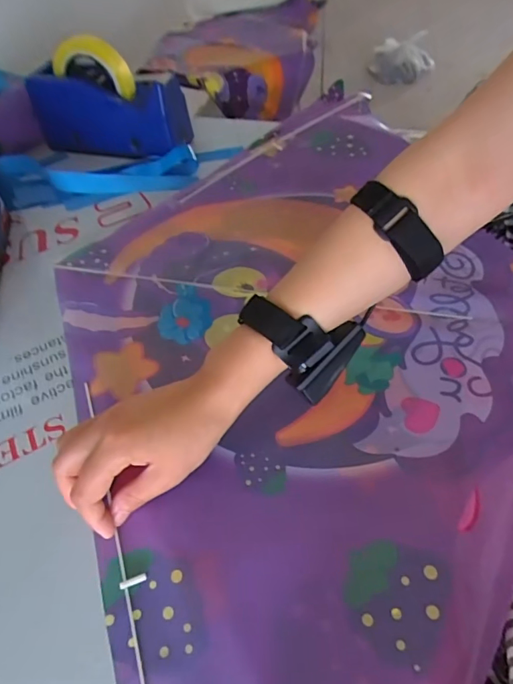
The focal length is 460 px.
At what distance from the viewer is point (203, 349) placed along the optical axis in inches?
16.94

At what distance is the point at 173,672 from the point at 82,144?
2.137 feet

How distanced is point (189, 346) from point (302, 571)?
21.6cm

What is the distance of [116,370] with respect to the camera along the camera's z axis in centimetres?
41.4

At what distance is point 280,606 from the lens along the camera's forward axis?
11.53 inches

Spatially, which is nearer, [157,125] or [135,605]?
[135,605]

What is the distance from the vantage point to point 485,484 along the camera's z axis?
1.099ft

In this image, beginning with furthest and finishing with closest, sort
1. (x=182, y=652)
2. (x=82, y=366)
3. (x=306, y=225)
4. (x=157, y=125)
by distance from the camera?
(x=157, y=125)
(x=306, y=225)
(x=82, y=366)
(x=182, y=652)

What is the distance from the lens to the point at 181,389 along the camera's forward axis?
1.064 ft

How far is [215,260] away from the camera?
0.496 metres

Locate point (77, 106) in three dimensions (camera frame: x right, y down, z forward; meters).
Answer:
(-0.240, -0.316, 0.617)

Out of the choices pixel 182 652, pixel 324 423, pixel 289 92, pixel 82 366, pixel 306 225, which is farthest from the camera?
pixel 289 92

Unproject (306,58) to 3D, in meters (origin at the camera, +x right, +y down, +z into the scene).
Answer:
(0.104, -0.592, 0.963)

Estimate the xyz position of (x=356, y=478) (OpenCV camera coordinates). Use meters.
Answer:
(0.074, 0.101, 0.342)

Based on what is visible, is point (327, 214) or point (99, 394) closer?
point (99, 394)

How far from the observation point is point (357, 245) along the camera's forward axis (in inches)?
11.76

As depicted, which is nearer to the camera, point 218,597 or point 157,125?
point 218,597

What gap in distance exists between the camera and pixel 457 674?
10.60 inches

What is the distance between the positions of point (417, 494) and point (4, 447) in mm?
326

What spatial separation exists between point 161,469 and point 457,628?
0.210 meters

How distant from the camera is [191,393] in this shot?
31.8cm

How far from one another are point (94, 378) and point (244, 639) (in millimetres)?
241

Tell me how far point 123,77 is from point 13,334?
0.370m
